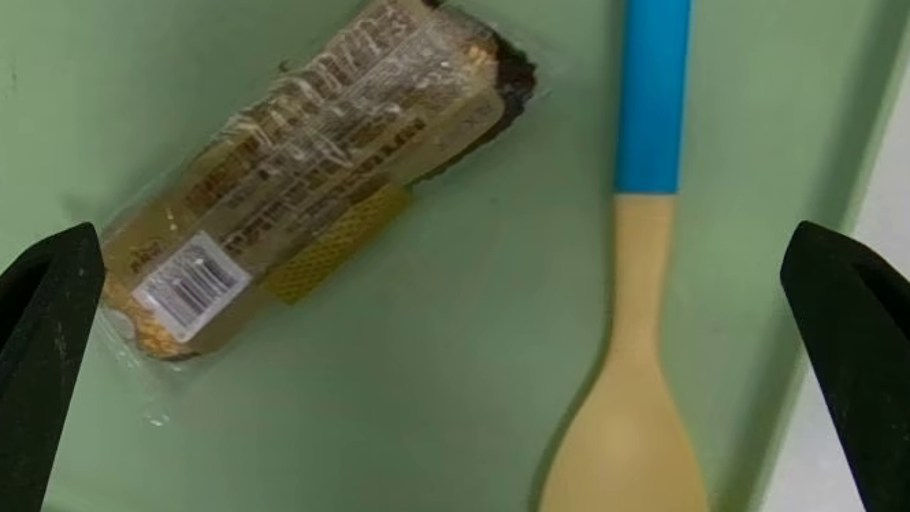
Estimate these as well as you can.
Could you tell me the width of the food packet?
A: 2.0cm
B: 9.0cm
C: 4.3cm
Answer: C
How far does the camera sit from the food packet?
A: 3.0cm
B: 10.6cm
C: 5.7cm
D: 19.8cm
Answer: D
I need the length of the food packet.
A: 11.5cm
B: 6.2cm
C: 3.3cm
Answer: A
